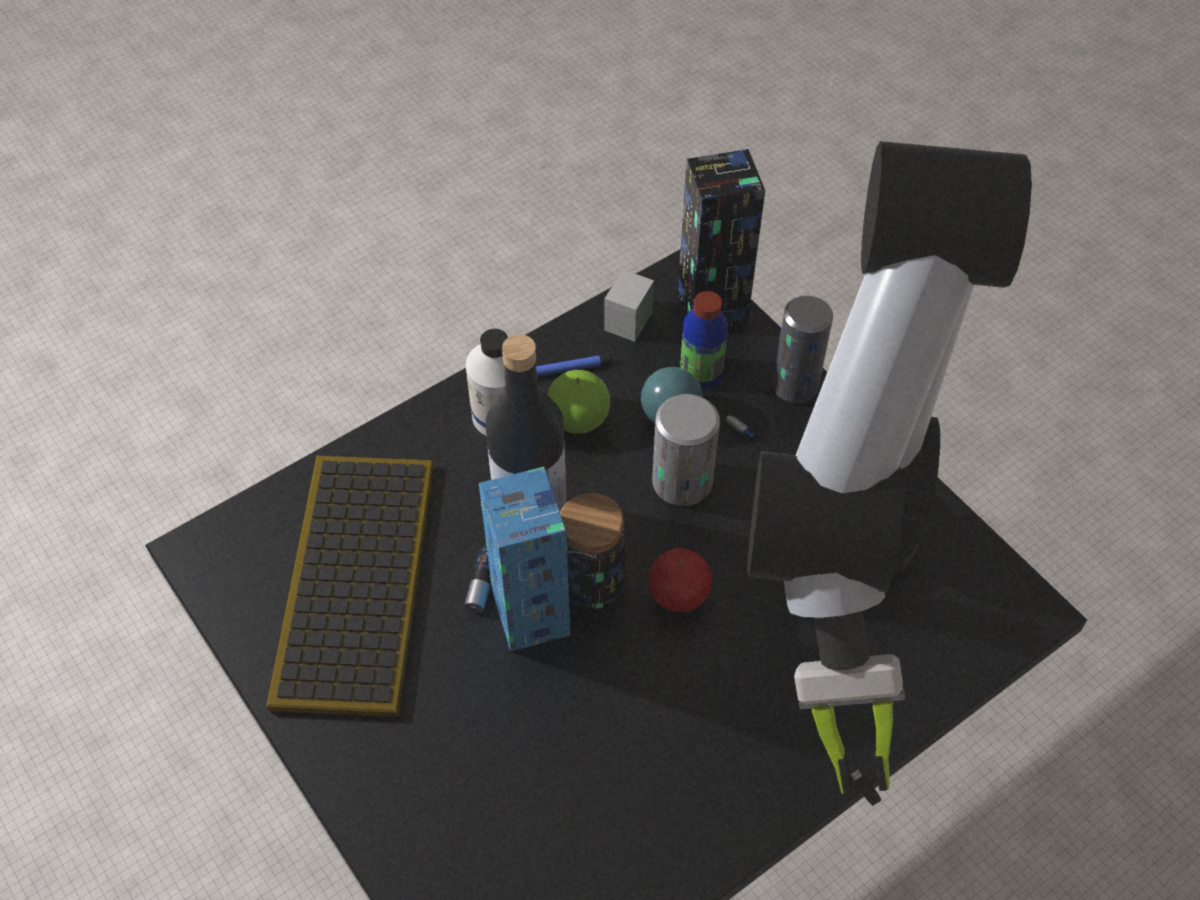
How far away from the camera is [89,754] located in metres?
2.256

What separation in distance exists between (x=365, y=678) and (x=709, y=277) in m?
0.590

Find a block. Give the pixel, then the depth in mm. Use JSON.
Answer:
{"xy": [628, 305], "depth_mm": 1624}

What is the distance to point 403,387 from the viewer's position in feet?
8.796

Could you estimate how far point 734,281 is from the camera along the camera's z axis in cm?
161.6

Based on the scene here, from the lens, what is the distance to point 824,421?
3.702 feet

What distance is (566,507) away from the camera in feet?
4.545

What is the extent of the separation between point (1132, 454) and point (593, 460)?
142.1cm

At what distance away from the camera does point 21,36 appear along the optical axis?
3271mm

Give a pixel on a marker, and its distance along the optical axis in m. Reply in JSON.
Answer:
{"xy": [573, 365], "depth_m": 1.632}

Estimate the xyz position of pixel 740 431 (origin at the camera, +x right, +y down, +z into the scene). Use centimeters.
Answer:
(15.8, -2.1, 158.1)

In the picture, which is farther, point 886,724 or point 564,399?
point 564,399

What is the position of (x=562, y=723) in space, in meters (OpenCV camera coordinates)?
(-0.037, 0.269, 1.388)

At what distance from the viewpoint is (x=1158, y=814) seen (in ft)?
7.213

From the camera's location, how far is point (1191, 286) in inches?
111.30

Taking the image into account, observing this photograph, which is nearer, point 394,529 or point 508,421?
point 508,421

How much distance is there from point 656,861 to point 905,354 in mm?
535

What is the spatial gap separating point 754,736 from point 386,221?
5.988 ft
